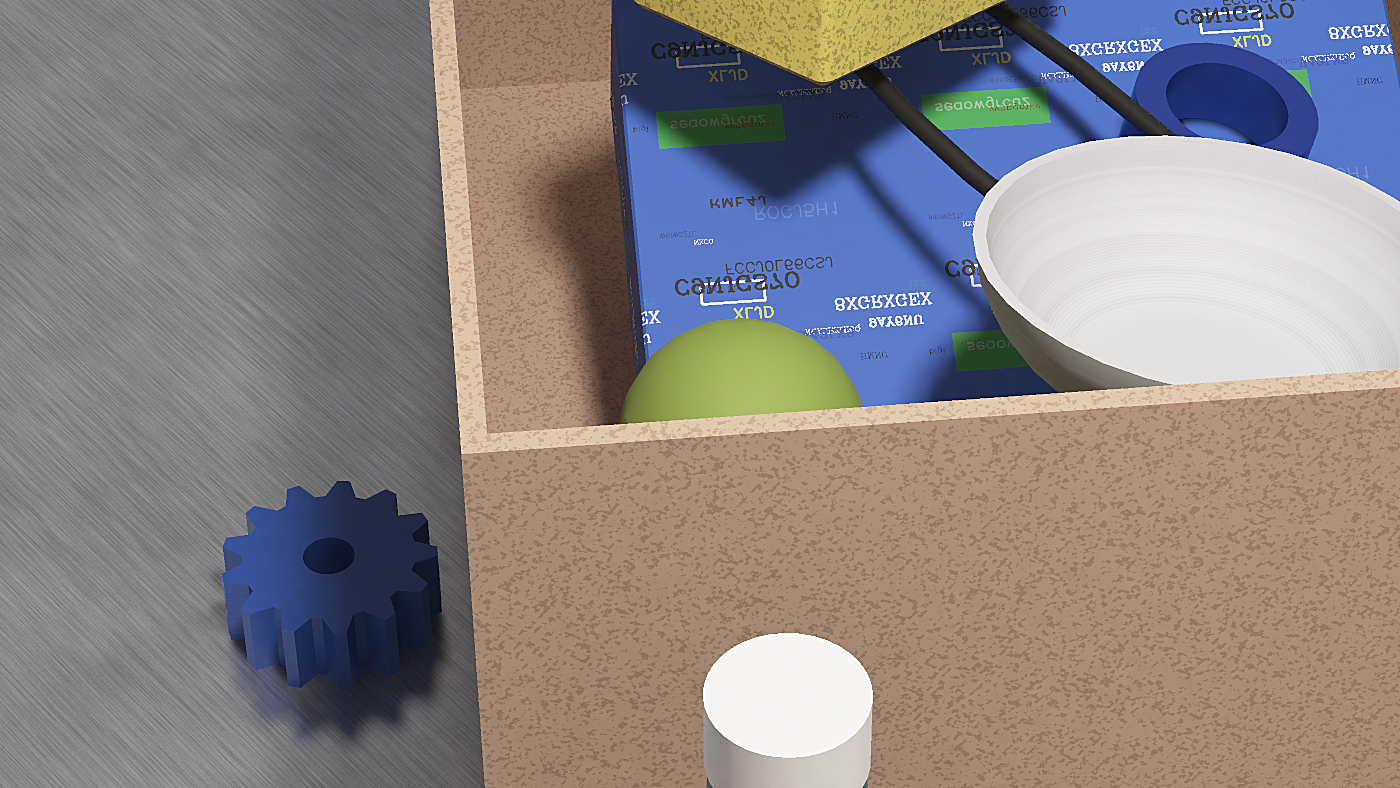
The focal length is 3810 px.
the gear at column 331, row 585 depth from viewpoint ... 98.8 centimeters
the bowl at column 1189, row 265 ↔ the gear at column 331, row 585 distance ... 24.3 centimeters
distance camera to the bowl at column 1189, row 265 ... 89.7 centimeters
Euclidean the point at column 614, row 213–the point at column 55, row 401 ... 17.4 centimeters
